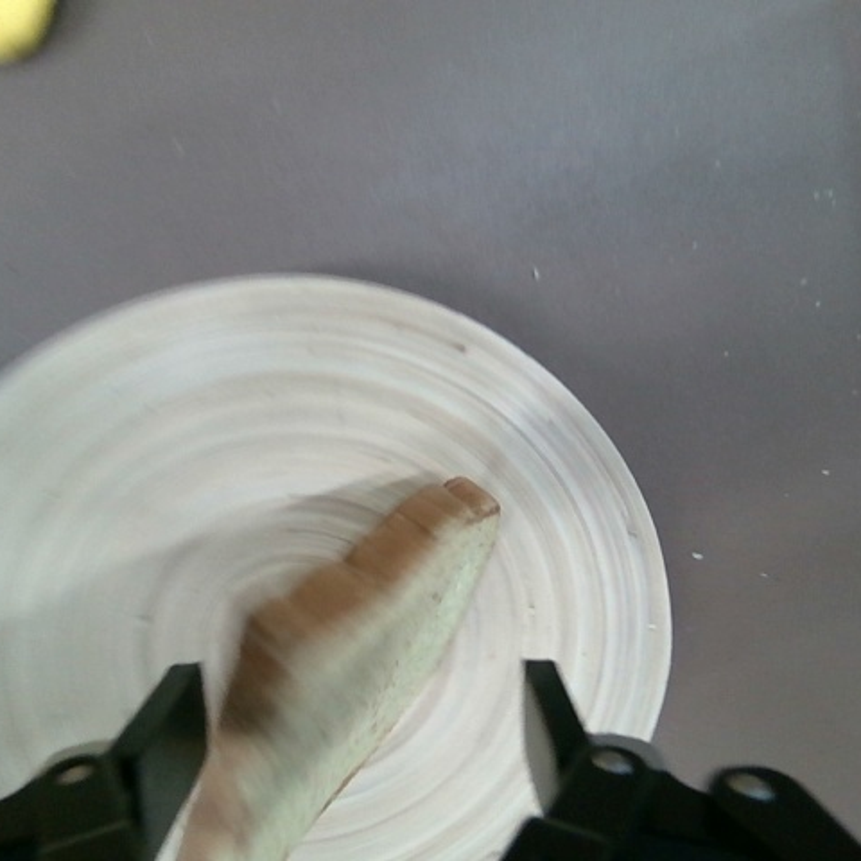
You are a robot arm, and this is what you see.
Input: Please give the horizontal and the vertical move that line up the jaws with the toast located at (341,675).
Output: Left 0.5 centimeters; up 0.2 centimeters.
